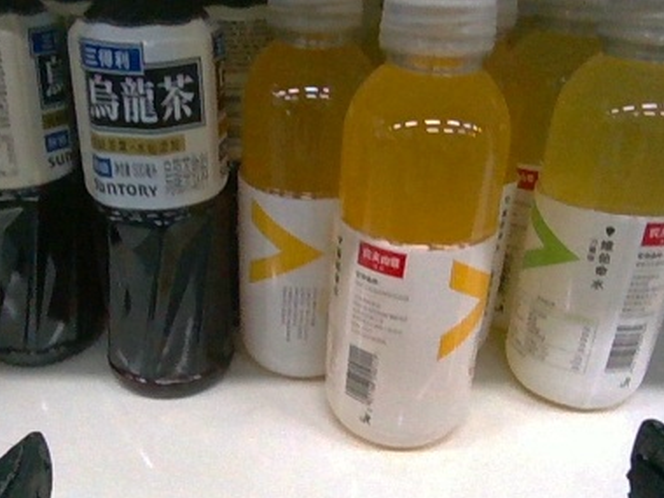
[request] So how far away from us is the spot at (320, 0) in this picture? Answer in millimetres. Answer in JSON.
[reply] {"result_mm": 284}
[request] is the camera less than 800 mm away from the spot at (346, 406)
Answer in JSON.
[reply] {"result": true}
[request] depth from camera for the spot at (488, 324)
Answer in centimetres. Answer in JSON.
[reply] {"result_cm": 37}
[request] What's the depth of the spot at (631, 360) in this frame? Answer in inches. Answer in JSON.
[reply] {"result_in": 13}
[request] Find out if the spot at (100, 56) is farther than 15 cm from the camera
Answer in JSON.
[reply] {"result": true}
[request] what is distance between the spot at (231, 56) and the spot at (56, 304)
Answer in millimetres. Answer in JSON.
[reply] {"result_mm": 148}
